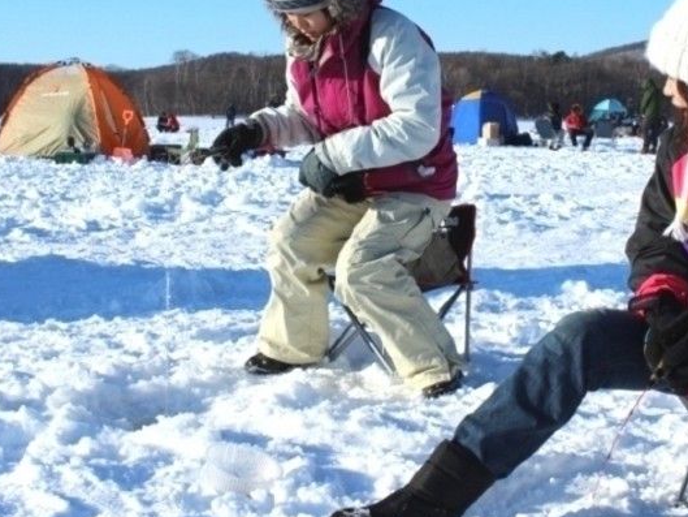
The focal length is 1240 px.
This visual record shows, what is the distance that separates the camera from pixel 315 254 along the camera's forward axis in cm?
462

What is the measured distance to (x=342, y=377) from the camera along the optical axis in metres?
4.53

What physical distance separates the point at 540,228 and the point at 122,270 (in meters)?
3.65

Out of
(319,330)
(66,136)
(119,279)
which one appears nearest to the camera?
(319,330)

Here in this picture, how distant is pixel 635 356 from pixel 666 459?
0.76 meters

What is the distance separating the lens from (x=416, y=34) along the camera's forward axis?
433 cm

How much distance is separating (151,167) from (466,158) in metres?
6.29

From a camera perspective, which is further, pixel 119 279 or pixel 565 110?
pixel 565 110

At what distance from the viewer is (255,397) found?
4.17m

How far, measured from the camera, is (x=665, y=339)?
274 cm

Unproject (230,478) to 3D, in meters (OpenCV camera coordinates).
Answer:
(-0.30, 0.58, 3.30)

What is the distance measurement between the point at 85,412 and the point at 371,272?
1090 millimetres

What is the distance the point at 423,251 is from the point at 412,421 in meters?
0.82

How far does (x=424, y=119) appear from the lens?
4269 mm

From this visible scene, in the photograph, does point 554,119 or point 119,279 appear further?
point 554,119

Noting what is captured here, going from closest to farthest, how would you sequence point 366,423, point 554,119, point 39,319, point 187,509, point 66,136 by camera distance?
point 187,509, point 366,423, point 39,319, point 66,136, point 554,119

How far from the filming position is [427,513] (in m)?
2.83

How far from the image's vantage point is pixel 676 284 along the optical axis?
297cm

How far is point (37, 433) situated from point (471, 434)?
4.96 ft

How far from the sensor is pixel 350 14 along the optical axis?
167 inches

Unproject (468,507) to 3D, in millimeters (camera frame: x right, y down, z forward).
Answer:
(295, 586, 2936)

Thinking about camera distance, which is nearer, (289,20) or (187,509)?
(187,509)

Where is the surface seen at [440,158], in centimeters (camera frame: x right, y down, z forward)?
(35, -37, 454)
